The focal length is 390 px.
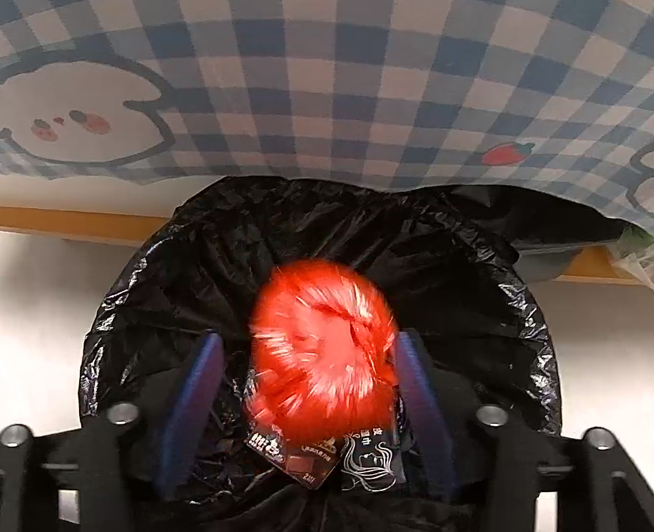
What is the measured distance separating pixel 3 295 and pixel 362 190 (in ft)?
2.02

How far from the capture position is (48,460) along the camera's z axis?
0.204 ft

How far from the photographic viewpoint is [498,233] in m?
0.28

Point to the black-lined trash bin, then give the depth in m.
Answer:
(518, 312), 0.209 m

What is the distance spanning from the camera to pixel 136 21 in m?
0.09

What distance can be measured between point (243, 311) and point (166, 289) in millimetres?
98

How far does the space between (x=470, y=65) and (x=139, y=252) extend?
0.674 ft

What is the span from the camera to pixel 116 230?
1.082ft

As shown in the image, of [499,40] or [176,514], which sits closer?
[499,40]

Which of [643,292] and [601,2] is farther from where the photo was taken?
[643,292]

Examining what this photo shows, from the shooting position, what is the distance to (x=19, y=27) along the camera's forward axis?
83mm

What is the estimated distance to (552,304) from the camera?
0.47m

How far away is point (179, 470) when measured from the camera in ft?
0.25

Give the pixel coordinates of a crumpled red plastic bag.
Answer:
(322,344)

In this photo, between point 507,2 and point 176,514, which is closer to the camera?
point 507,2

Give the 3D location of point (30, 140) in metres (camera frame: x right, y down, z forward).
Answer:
(-0.154, -0.063, 0.152)

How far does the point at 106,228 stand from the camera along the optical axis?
329 millimetres

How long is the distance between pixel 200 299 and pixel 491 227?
8.73 inches

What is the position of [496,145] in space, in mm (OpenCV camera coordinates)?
(70, -48, 145)
